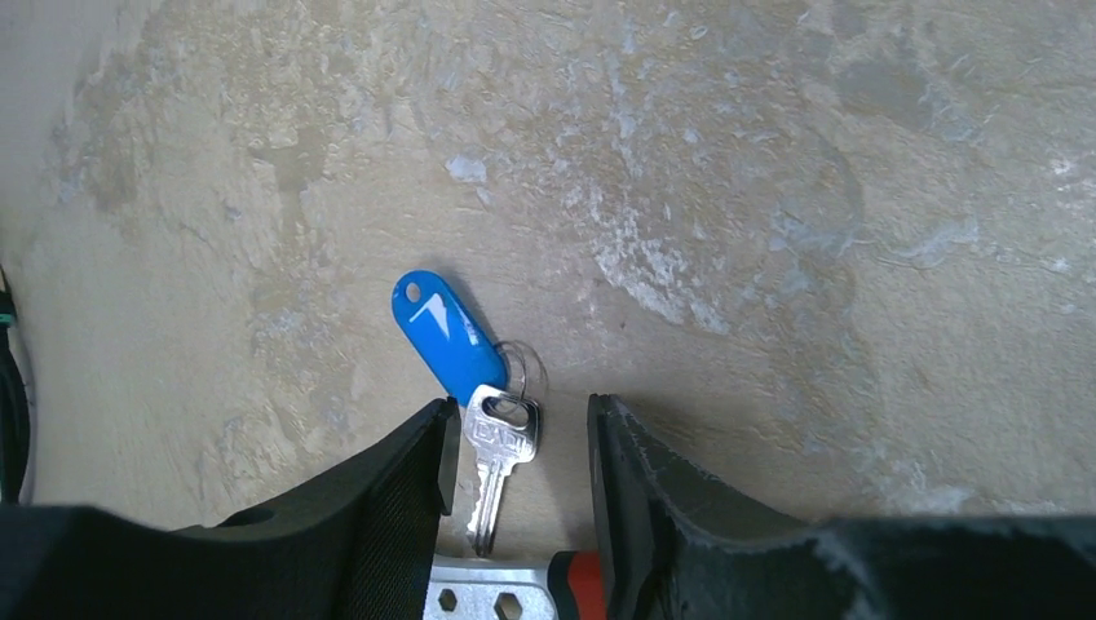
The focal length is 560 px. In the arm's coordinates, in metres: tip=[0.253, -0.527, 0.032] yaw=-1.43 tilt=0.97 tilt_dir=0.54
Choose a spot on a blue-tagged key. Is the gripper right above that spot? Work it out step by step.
Blue-tagged key: pixel (454, 348)
Where the gripper would land: (556, 398)
Gap right in the image ≈ -0.030 m
Gap up in the image ≈ 0.014 m
Image right, in the arm's axes = (cos(yaw), sin(yaw)) = (cos(-1.43), sin(-1.43)) = (0.140, -0.990)
Image up, in the arm's axes = (-sin(yaw), cos(yaw)) = (0.990, 0.140)
Move = gap right · image right + gap up · image up = -0.030 · (0.140, -0.990) + 0.014 · (0.990, 0.140) = (0.010, 0.032) m
Target = tip + move = (0.253, -0.527) + (0.010, 0.032) = (0.263, -0.495) m
Distance to move = √(0.010² + 0.032²) = 0.034 m
Lined up (within 0.02 m)? 0.034 ≥ 0.02, so no
